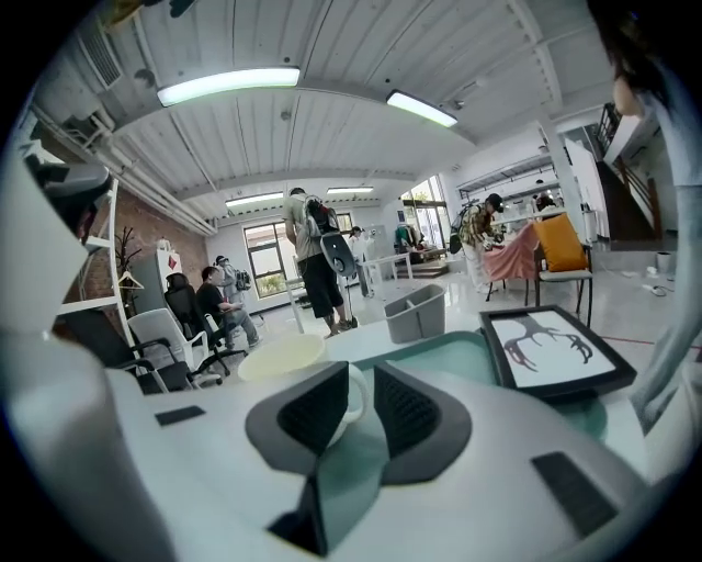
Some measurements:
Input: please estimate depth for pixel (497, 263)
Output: Approx. 1.57m.
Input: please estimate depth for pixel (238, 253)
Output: Approx. 4.13m.
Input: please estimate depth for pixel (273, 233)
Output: Approx. 4.55m.
